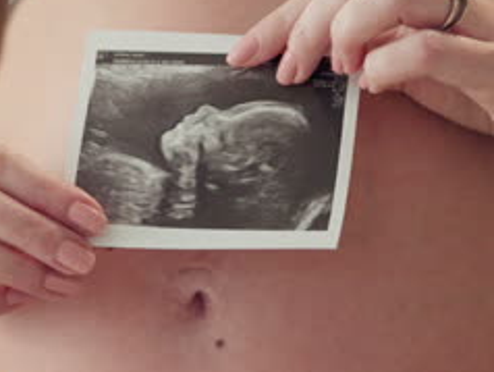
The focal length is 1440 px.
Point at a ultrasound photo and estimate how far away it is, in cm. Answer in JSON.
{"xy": [210, 146], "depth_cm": 56.7}
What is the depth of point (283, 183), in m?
0.563
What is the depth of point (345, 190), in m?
0.559
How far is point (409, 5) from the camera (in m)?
0.517
